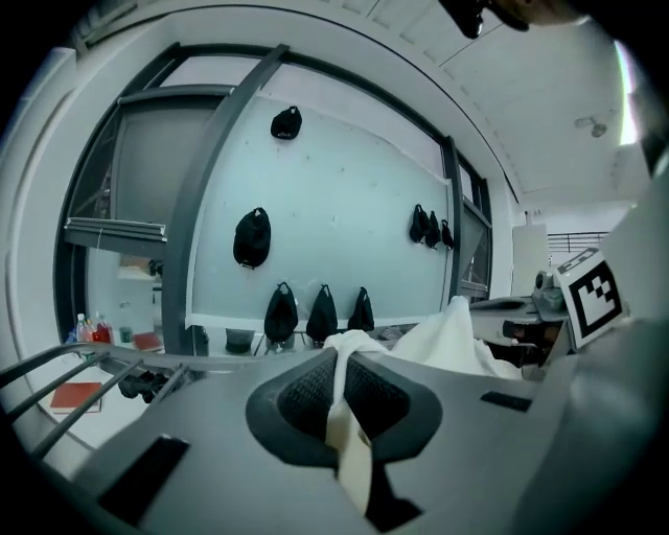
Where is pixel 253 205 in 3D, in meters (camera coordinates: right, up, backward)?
(-0.355, 0.280, -0.606)

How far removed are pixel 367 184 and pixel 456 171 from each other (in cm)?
102.0

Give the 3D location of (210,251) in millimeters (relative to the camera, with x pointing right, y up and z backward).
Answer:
(-511, 78, -543)

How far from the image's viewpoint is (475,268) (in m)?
1.420

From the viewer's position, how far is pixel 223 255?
56.5cm

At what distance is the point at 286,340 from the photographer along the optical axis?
67.8 centimetres

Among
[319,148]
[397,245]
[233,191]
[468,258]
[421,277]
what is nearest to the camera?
[233,191]

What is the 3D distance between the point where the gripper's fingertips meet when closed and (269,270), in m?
0.612

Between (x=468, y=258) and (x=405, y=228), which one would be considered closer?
(x=405, y=228)

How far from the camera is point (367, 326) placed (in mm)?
780

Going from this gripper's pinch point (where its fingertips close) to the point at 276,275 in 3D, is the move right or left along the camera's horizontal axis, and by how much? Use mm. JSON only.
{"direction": "left", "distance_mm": 266}

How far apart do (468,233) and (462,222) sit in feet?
1.073

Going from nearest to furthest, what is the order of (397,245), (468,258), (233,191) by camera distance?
(233,191) → (397,245) → (468,258)

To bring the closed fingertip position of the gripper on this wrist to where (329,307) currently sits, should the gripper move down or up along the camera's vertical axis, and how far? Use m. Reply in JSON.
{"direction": "down", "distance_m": 0.113}

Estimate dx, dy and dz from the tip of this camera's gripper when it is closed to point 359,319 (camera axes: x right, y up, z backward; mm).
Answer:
(106, -192, -662)

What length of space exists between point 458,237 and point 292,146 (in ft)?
4.347

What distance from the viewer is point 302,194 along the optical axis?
27.10 inches

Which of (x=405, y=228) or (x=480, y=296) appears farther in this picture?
(x=480, y=296)

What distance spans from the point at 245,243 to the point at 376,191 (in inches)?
29.41

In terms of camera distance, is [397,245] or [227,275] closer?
[227,275]

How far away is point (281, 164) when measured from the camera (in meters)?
0.641

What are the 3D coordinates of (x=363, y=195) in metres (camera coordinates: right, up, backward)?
(0.147, 0.411, -0.815)

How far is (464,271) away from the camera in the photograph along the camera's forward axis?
1.289 m

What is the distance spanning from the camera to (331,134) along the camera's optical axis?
2.399 ft

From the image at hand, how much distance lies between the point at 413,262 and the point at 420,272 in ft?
0.335

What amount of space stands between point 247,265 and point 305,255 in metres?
0.254

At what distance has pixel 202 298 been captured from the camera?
1.741 ft
